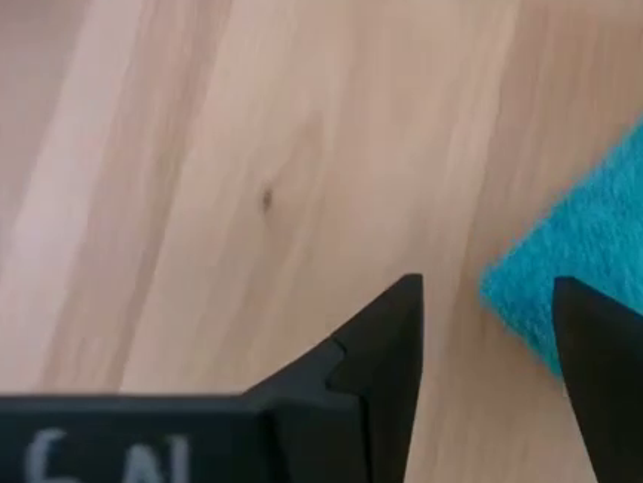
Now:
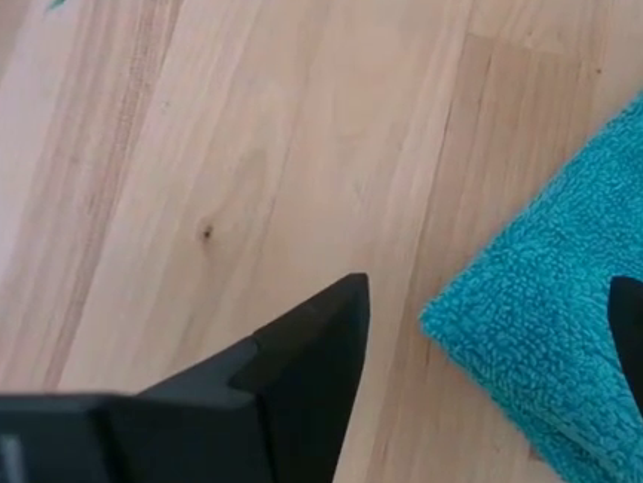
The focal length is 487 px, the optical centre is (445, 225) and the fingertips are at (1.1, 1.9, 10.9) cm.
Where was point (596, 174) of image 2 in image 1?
out of view
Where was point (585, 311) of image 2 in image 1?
out of view
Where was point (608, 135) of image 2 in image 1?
out of view
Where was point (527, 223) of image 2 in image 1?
[591, 191]
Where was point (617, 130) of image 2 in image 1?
out of view
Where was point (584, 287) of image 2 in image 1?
out of view
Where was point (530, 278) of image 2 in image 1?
[595, 246]
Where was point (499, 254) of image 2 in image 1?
[561, 222]
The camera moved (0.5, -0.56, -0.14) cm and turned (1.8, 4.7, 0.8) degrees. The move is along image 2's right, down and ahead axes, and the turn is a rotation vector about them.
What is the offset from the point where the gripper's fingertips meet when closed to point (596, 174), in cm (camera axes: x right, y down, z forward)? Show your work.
Match in image 1: out of view, so can't triangulate
Depth ≈ 14.5 cm
Right of the camera = (x − centre x) × depth / focal length = (596 − 445) × 14.5 / 487 = 4.5 cm
Down from the camera = (y − centre y) × depth / focal length = (174 − 225) × 14.5 / 487 = -1.5 cm
Offset = (right, down, depth) − fingertips = (4.5, -1.5, 14.5) − (1.1, 1.9, 10.9) = (3.4, -3.4, 3.6) cm
Between the fingers? no
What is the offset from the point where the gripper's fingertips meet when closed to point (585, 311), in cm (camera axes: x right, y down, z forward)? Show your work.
Match in image 1: out of view, so can't triangulate
Depth ≈ 13.7 cm
Right of the camera = (x − centre x) × depth / focal length = (585 − 445) × 13.7 / 487 = 3.9 cm
Down from the camera = (y − centre y) × depth / focal length = (311 − 225) × 13.7 / 487 = 2.4 cm
Offset = (right, down, depth) − fingertips = (3.9, 2.4, 13.7) − (1.1, 1.9, 10.9) = (2.8, 0.5, 2.8) cm
Between the fingers? no
